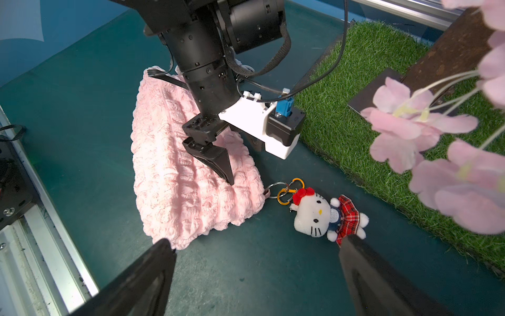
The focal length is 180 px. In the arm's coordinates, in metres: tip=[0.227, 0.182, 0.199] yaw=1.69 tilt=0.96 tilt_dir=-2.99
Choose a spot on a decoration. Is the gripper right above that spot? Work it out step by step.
Decoration: pixel (317, 216)
Spot straight below the gripper: (259, 253)
Offset right in the picture: about 0.084 m
Offset up in the picture: about 0.045 m
Picture right, in the arm's axes = (cos(yaw), sin(yaw)) = (cos(1.69), sin(1.69)) = (-0.119, 0.993)
Picture up, in the arm's axes = (-sin(yaw), cos(yaw)) = (-0.993, -0.119)
Move = offset right * picture right + offset up * picture up = 0.084 * (-0.119, 0.993) + 0.045 * (-0.993, -0.119) = (-0.055, 0.078) m
Target = tip + move = (0.227, 0.182) + (-0.055, 0.078) = (0.172, 0.260) m
Length of the move = sqrt((-0.055)^2 + 0.078^2) = 0.095 m
Lined up (within 0.02 m)? 0.095 >= 0.02, so no
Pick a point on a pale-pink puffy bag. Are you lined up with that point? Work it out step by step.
Pale-pink puffy bag: pixel (177, 186)
Spot straight below the gripper: (259, 253)
Offset right in the picture: about -0.107 m
Offset up in the picture: about 0.074 m
Picture right, in the arm's axes = (cos(yaw), sin(yaw)) = (cos(1.69), sin(1.69)) = (-0.119, 0.993)
Picture up, in the arm's axes = (-sin(yaw), cos(yaw)) = (-0.993, -0.119)
Move = offset right * picture right + offset up * picture up = -0.107 * (-0.119, 0.993) + 0.074 * (-0.993, -0.119) = (-0.061, -0.115) m
Target = tip + move = (0.227, 0.182) + (-0.061, -0.115) = (0.166, 0.067) m
Length of the move = sqrt((-0.061)^2 + (-0.115)^2) = 0.130 m
Lined up (within 0.02 m)? 0.130 >= 0.02, so no
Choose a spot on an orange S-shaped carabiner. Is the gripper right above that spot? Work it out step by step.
Orange S-shaped carabiner: pixel (289, 191)
Spot straight below the gripper: (259, 253)
Offset right in the picture: about 0.053 m
Offset up in the picture: about 0.086 m
Picture right, in the arm's axes = (cos(yaw), sin(yaw)) = (cos(1.69), sin(1.69)) = (-0.119, 0.993)
Picture up, in the arm's axes = (-sin(yaw), cos(yaw)) = (-0.993, -0.119)
Move = offset right * picture right + offset up * picture up = 0.053 * (-0.119, 0.993) + 0.086 * (-0.993, -0.119) = (-0.092, 0.042) m
Target = tip + move = (0.227, 0.182) + (-0.092, 0.042) = (0.135, 0.224) m
Length of the move = sqrt((-0.092)^2 + 0.042^2) = 0.101 m
Lined up (within 0.02 m)? 0.101 >= 0.02, so no
